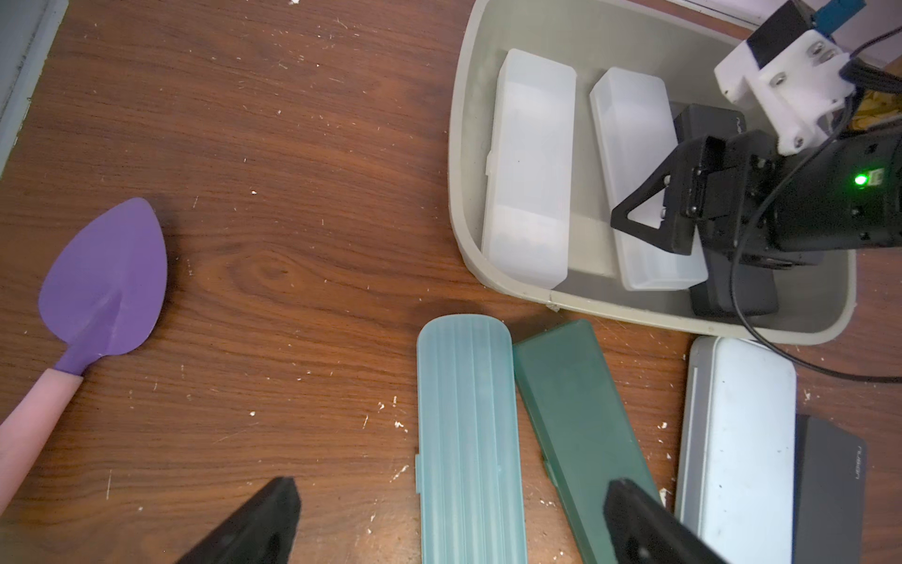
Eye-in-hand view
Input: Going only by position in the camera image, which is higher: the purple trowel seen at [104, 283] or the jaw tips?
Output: the purple trowel seen at [104, 283]
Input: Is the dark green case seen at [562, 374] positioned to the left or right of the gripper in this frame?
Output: right
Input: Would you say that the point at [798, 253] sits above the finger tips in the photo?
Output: yes
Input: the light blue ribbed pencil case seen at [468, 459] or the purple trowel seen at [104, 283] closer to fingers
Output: the light blue ribbed pencil case
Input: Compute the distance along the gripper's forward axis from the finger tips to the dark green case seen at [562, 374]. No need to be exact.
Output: 13 cm
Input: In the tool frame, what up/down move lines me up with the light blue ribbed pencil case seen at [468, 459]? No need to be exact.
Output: 12 cm down
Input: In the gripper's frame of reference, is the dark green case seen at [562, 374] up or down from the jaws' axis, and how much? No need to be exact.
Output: 8 cm down
